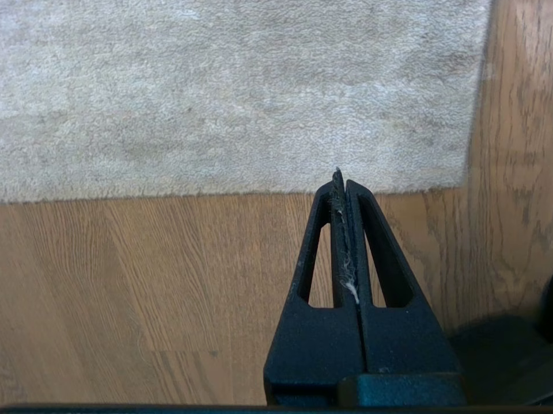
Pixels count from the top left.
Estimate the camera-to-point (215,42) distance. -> In this image, the depth of point (215,42) is roughly 42.9 centimetres.
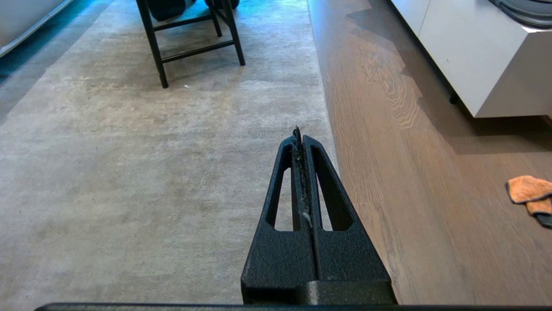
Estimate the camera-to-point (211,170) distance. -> In this image, the depth of point (211,170) is roughly 99.3 centimetres.
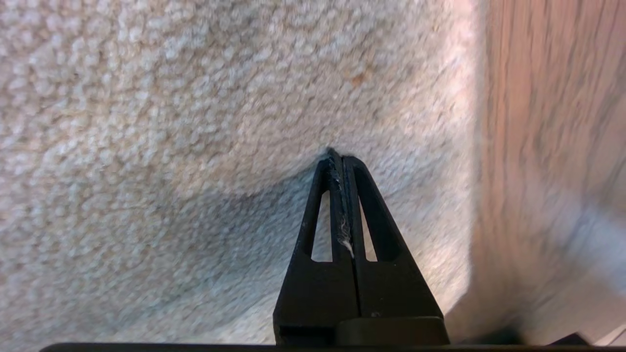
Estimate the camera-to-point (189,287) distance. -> In this image, the depth of point (189,287) is roughly 13.0 centimetres.
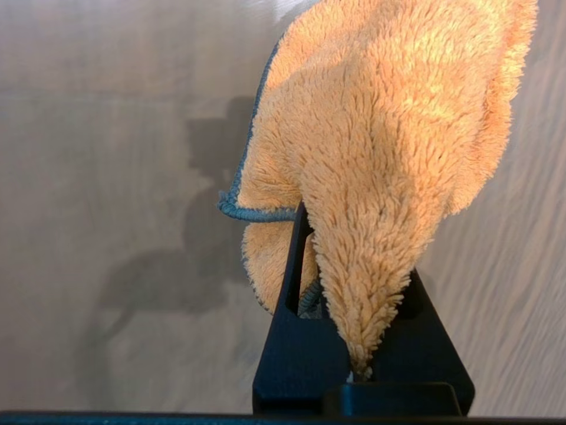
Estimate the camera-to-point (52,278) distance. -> In this image, the depth of point (52,278) is roughly 22.5 centimetres.
